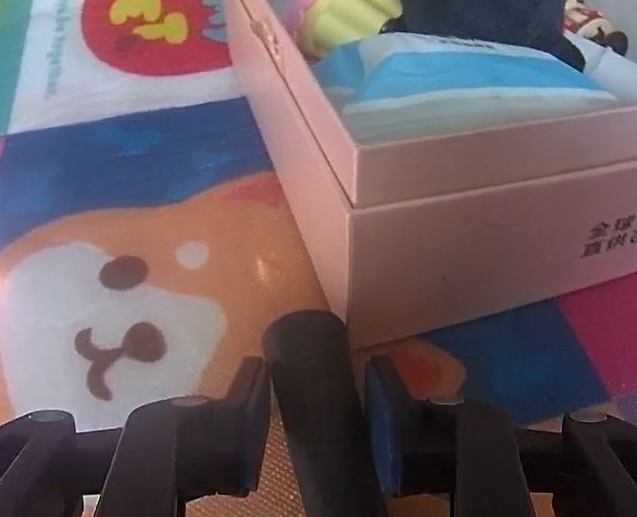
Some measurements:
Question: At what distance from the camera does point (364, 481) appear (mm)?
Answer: It's roughly 133 millimeters from the lens.

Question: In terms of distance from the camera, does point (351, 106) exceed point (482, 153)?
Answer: yep

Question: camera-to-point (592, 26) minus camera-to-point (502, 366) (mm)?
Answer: by 115 millimeters

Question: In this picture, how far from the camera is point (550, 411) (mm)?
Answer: Estimated at 169 millimeters.

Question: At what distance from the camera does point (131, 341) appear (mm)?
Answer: About 193 millimeters from the camera.

